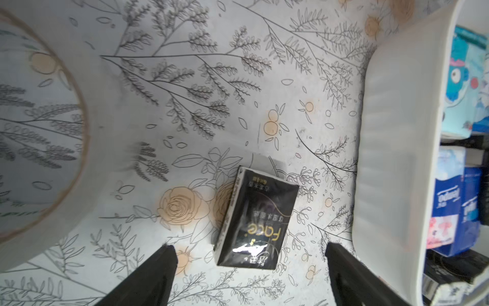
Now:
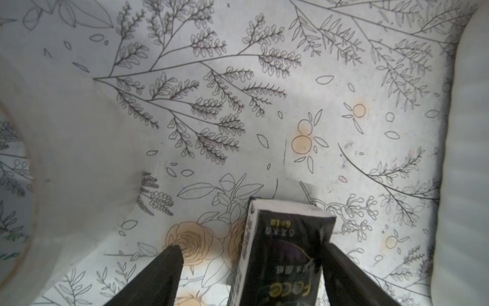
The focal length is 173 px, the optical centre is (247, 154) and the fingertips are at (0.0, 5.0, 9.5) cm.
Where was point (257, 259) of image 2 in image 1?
[241, 204]
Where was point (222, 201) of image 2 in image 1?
[210, 169]
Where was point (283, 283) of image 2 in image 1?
[258, 224]
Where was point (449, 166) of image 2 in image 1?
[362, 149]
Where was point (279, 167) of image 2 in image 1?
[254, 144]
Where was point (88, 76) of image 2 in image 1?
[94, 53]
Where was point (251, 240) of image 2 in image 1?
[238, 192]
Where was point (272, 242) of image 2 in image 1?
[253, 193]
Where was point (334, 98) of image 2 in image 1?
[293, 96]
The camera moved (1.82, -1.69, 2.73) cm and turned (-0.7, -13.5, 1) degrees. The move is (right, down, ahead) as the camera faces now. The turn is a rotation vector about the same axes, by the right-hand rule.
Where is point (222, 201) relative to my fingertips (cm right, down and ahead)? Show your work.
In image 1: (210, 169)
Lens distortion: small
Without the rotation = (210, 169) rotated by (0.7, 13.5, -1) degrees = (252, 167)
Parallax in y = 167 - 201 = -34 px
Pixels from centre = 167 - 154 = 13 px
Depth = (focal length × move down - pixels from centre × move ahead) / parallax = (173 × (-1.69) - 13 × 2.73) / (-34) = (-292.37 - 35.49) / (-34) = -327.86 / (-34) = 9.6 cm
Right of the camera = (x - centre x) × depth / focal length = (222 - 247) × 9.6 / 173 = -1.4 cm
Down from the camera = (y - centre y) × depth / focal length = (201 - 154) × 9.6 / 173 = 2.6 cm
Offset = (right, down, depth) - fingertips = (-1.4, 2.6, 9.6) - (0.0, 5.0, 9.5) = (-1.4, -2.4, 0.1) cm
Between the fingers? no
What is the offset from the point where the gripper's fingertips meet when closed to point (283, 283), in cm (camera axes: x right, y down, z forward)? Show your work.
In image 1: (258, 224)
Lens distortion: small
Without the rotation = (258, 224) rotated by (0.7, 13.5, -1) degrees = (301, 224)
Parallax in y = 224 - 283 = -59 px
Pixels from centre = 224 - 154 = 70 px
Depth = (focal length × move down - pixels from centre × move ahead) / parallax = (173 × (-1.69) - 70 × 2.73) / (-59) = (-292.37 - 191.1) / (-59) = -483.47 / (-59) = 8.2 cm
Right of the camera ≈ 1.7 cm
Down from the camera ≈ 5.7 cm
Offset = (right, down, depth) - fingertips = (1.7, 5.7, 8.2) - (0.0, 5.0, 9.5) = (1.7, 0.7, -1.3) cm
Between the fingers? yes
